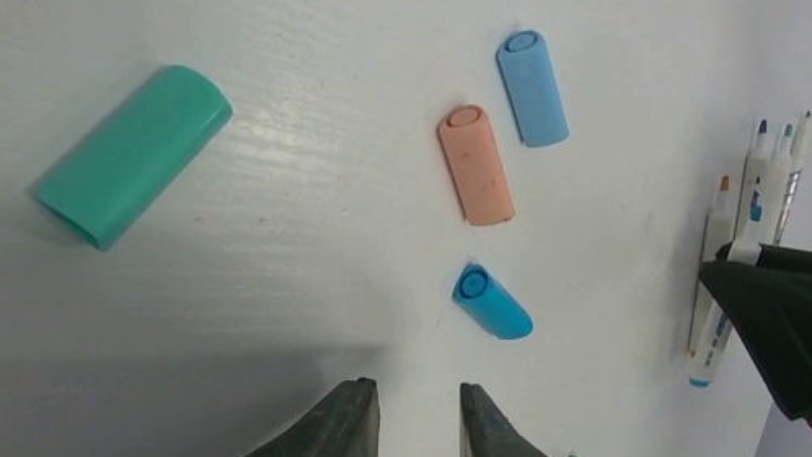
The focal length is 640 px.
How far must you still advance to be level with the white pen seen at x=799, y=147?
~292 millimeters.
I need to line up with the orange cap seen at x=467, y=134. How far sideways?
Right by 11 millimeters.
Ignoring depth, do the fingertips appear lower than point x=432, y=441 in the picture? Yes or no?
No.
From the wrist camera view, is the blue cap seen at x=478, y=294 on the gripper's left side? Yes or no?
No.
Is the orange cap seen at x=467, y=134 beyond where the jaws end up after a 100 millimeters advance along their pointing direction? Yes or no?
No.
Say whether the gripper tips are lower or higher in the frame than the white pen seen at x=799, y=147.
Lower.
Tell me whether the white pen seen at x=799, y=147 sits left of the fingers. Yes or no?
No.
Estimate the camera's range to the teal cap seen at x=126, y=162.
~93 millimeters.
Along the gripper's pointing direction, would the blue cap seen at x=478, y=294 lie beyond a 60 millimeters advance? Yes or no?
No.
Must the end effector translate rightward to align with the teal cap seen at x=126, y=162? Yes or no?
No.
